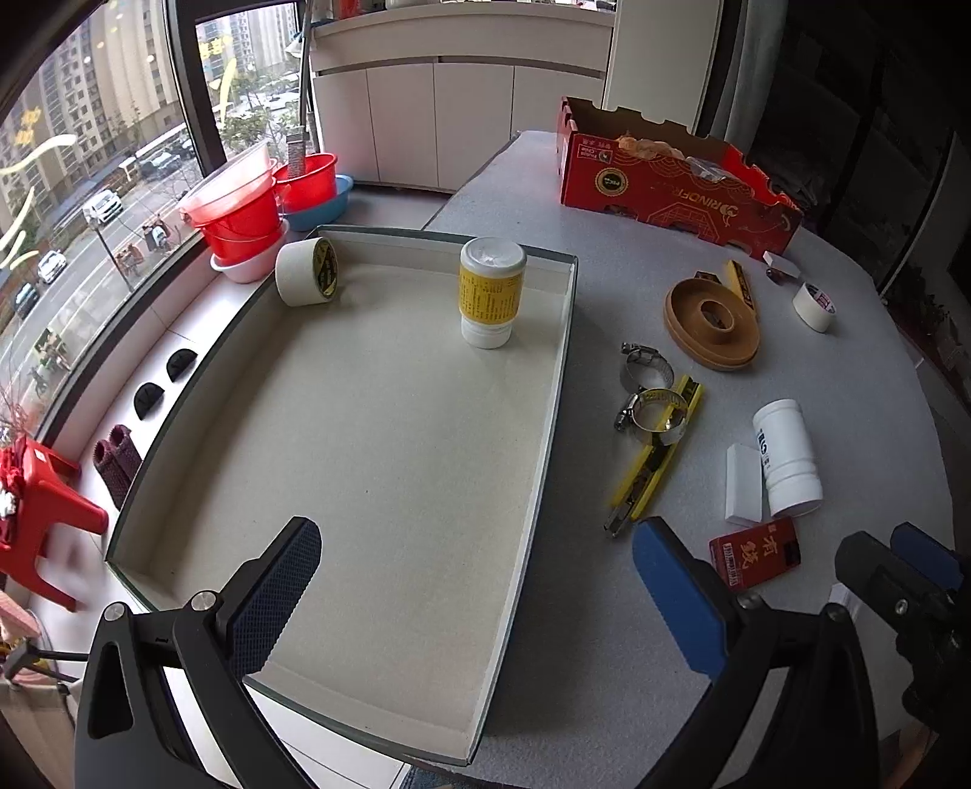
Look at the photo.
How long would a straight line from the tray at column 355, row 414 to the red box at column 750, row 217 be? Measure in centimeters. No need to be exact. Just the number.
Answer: 44
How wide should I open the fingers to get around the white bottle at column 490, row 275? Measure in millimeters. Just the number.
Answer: 33
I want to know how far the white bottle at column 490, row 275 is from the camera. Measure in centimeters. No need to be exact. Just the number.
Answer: 18
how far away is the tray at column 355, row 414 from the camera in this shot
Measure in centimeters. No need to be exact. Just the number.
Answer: 20
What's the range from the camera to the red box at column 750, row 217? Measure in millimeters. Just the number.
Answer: 288
